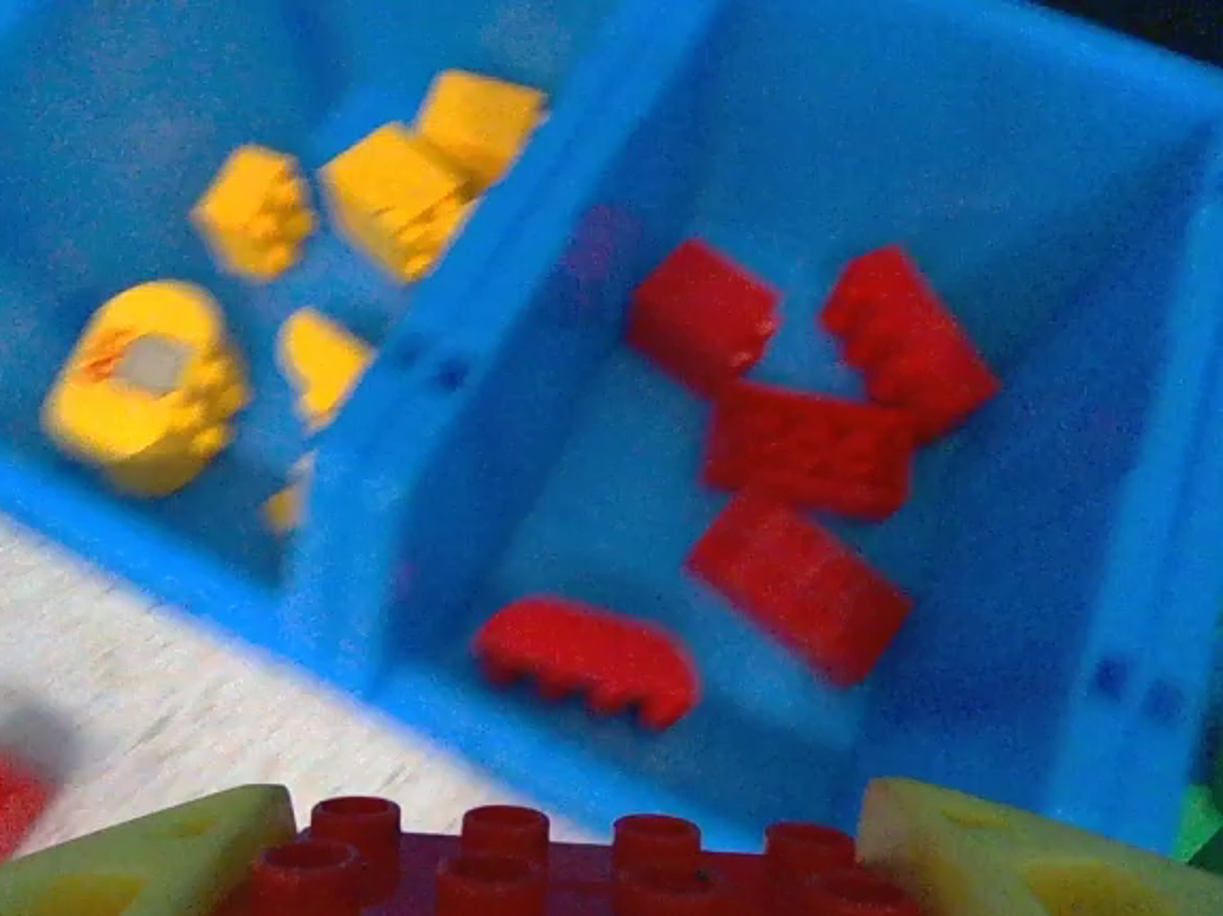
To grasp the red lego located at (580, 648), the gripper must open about 0.02 m.
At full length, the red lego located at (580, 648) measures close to 0.06 m.
